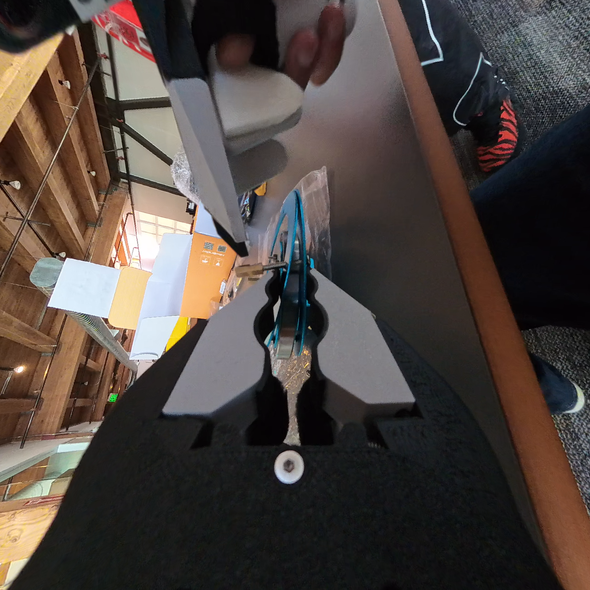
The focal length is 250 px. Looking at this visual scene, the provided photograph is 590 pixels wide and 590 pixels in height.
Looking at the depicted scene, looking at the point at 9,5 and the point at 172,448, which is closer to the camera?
the point at 172,448

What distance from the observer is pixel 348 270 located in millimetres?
169

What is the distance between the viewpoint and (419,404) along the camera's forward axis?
0.216ft

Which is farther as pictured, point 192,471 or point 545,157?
point 545,157

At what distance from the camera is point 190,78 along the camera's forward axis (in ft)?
0.318

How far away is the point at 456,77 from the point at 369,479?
0.849 metres

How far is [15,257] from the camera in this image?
13.713 ft

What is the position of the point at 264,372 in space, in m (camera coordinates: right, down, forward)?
(-0.009, 0.023, 0.074)

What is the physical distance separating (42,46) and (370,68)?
5.137 m

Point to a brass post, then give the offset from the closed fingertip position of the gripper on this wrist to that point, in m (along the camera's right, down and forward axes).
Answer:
(249, 269), offset (-0.027, 0.000, -0.008)

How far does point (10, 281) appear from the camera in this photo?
425.0cm

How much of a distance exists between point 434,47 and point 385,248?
0.675m

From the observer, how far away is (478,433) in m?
0.059

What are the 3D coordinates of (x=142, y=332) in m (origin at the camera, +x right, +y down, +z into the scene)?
(-0.419, 0.103, 0.680)

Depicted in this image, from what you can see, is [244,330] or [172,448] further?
[244,330]

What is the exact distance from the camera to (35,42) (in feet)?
0.445

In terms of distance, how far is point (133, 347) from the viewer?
29.64 inches

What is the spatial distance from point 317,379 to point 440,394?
34 millimetres
